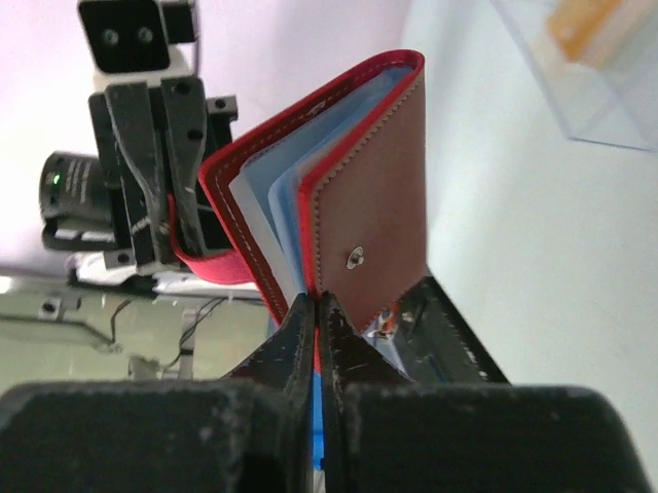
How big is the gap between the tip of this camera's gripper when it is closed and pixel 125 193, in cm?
13.7

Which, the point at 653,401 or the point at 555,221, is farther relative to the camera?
the point at 555,221

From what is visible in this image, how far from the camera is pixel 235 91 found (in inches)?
30.33

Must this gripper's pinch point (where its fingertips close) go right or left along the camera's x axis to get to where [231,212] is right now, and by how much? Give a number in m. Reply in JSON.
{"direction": "left", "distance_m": 0.027}

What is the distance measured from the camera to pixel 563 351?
1.119 ft

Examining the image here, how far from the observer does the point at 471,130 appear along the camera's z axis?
0.499 meters

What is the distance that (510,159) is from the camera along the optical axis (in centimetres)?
42.7

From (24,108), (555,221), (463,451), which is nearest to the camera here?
(463,451)

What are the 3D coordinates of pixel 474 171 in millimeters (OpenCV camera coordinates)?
(158, -82, 485)

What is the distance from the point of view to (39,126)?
734mm

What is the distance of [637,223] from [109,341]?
1.007 metres

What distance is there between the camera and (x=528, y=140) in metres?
0.404

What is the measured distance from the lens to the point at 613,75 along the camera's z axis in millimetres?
321

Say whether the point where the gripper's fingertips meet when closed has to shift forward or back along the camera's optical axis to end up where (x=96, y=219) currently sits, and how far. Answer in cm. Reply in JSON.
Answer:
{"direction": "forward", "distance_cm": 14.4}

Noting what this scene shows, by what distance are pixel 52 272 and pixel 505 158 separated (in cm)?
86.9

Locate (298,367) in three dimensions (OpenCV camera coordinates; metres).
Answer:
(-0.006, 0.023, 0.085)

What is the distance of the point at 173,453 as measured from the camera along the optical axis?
0.101ft

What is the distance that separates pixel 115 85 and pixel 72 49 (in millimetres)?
591

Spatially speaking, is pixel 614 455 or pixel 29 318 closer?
pixel 614 455

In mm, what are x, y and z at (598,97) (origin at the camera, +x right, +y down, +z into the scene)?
(202, -112, 332)

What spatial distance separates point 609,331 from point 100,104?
1.142 ft

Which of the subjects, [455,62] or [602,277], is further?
[455,62]

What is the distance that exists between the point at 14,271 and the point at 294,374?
3.286ft

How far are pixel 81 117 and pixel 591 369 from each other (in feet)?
2.627

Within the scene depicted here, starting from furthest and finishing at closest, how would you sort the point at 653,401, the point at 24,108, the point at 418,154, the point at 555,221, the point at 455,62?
the point at 24,108 → the point at 455,62 → the point at 555,221 → the point at 653,401 → the point at 418,154

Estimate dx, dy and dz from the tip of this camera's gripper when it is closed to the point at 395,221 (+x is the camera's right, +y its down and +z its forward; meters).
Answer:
(0.028, -0.027, 0.013)

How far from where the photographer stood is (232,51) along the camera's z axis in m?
0.735
